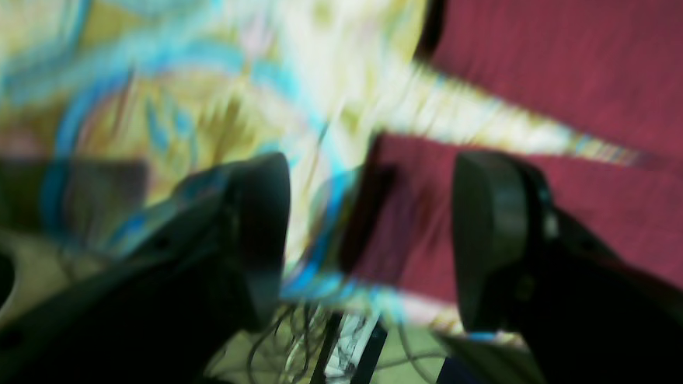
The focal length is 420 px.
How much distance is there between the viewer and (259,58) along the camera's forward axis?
13.6 cm

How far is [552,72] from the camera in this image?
16.2 cm

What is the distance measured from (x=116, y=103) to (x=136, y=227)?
0.036 m

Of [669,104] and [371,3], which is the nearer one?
[371,3]

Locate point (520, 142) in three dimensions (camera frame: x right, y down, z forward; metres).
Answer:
(0.072, -0.020, 0.165)

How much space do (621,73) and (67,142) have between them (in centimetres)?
20.5

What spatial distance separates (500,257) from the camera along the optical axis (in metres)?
0.082

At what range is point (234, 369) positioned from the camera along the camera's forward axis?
3.098 ft

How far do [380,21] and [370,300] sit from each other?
98 mm

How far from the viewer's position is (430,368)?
1.025 m

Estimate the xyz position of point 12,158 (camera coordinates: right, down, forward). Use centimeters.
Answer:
(-9.0, -0.9, 12.5)

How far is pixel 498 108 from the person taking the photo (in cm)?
15.9

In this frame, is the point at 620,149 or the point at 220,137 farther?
the point at 620,149

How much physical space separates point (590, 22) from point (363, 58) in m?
0.099

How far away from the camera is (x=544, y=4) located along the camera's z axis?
0.156 meters

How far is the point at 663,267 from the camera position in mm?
196

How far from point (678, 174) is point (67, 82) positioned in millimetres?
248

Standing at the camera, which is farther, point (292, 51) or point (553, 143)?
point (553, 143)

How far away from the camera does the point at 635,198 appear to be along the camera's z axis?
186 millimetres

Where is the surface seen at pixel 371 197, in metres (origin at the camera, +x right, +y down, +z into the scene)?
(0.011, 0.002, 0.150)
